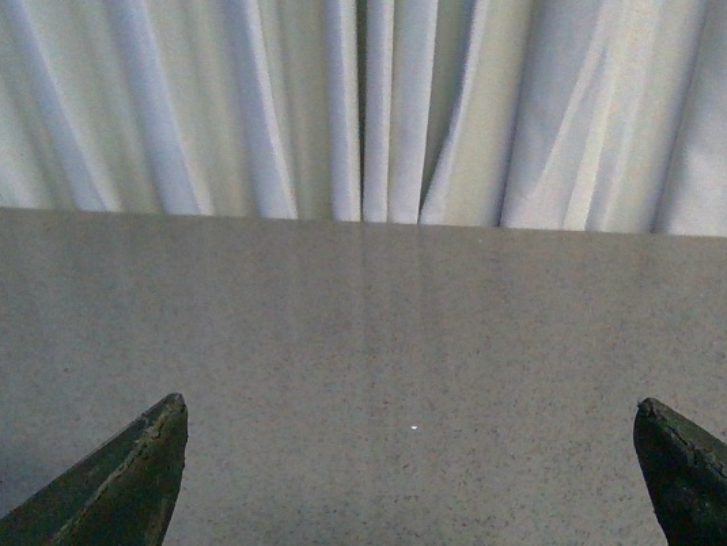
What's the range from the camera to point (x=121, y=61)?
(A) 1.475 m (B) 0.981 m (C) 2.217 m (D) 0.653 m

(D)

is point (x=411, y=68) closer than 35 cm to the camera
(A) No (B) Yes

(A)

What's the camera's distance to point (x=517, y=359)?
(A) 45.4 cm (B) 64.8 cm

(A)

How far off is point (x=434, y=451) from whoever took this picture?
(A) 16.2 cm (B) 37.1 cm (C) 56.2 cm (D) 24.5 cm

(B)

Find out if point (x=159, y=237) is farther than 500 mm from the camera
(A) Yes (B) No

(A)

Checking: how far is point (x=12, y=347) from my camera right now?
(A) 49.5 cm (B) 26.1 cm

(A)

